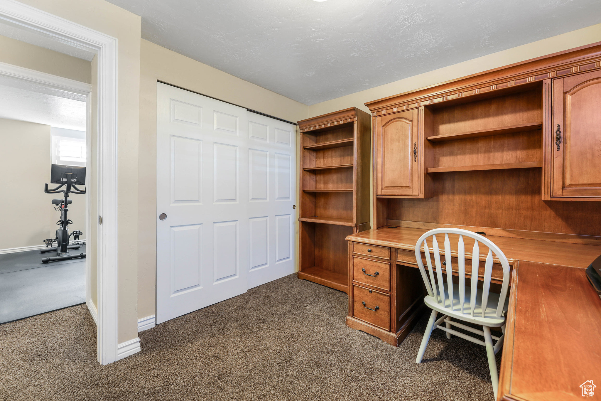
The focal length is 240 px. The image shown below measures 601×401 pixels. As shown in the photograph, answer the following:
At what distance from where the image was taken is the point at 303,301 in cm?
262

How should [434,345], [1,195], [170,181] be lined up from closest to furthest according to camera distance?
[434,345], [170,181], [1,195]

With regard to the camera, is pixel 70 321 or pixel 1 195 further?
pixel 1 195

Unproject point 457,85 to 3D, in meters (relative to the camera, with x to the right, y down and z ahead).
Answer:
(1.31, -0.96, 2.04)

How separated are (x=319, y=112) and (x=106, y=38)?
2.48 metres

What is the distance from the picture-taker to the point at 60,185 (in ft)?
14.6

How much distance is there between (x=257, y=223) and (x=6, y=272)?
3511mm

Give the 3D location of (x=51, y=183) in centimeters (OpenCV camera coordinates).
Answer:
(-431, -30, 423)

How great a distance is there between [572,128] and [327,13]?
1809mm

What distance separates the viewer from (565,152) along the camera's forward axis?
164cm

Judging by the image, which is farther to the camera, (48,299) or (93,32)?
(48,299)

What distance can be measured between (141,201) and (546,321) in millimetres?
2446

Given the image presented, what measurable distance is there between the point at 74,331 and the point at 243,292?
4.74 ft

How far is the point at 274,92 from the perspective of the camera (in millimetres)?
3145

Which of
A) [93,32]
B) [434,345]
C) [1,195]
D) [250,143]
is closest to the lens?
[93,32]

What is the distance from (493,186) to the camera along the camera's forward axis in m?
2.16

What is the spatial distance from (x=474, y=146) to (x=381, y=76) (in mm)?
1184

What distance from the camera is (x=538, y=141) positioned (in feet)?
6.37

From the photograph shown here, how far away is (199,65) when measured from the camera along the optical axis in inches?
94.4

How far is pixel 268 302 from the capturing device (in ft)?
8.50

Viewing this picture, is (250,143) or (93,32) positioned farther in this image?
(250,143)

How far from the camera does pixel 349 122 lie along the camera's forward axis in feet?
9.36

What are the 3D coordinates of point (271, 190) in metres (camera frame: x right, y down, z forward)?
(-0.38, -0.12, 3.18)
